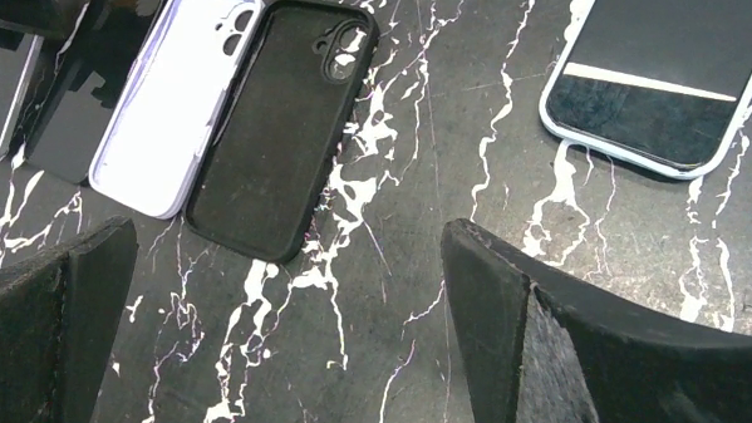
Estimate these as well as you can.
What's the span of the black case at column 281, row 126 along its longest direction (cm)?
15.3 centimeters or so.
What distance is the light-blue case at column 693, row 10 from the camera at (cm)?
Depth: 23.8 centimeters.
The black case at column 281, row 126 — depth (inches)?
12.3 inches.
